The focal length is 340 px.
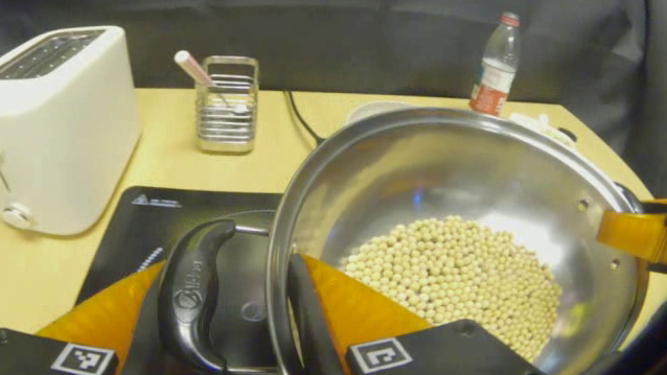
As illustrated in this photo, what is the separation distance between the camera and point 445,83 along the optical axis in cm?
66.5

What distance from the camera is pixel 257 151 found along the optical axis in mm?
442

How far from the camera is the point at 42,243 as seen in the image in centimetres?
24.6

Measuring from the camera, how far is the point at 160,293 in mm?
111

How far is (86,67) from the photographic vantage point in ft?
0.733

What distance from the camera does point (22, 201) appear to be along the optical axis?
211 millimetres

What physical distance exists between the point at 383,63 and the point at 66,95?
544 mm

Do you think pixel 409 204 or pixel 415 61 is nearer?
pixel 409 204

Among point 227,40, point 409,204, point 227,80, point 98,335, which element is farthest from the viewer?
point 227,40

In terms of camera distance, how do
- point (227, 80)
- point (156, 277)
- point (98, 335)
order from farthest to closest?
1. point (227, 80)
2. point (156, 277)
3. point (98, 335)

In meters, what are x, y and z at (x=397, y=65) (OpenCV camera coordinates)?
(0.138, -0.258, 0.610)

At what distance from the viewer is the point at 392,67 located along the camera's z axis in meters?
0.610

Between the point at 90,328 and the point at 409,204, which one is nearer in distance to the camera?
the point at 90,328

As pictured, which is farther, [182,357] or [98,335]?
[182,357]

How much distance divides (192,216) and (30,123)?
6.30 inches

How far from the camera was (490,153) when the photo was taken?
280 millimetres

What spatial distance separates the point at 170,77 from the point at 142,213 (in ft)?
1.213

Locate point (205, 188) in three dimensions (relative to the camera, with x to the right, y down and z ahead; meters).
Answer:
(-0.148, 0.004, 0.372)

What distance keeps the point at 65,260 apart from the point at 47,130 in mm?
155

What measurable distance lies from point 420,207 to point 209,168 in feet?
0.857

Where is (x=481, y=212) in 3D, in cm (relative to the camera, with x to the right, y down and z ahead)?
(14.0, 3.2, 29.2)

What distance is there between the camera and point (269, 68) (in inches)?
21.43

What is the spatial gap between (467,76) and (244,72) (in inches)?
19.72
